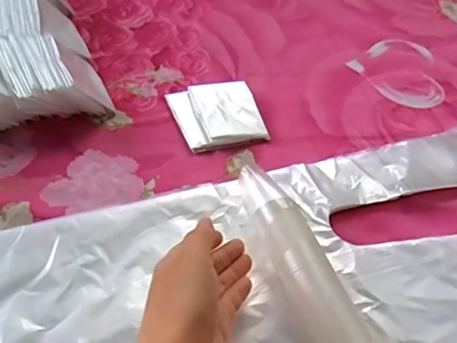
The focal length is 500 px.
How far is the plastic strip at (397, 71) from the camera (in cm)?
60.9
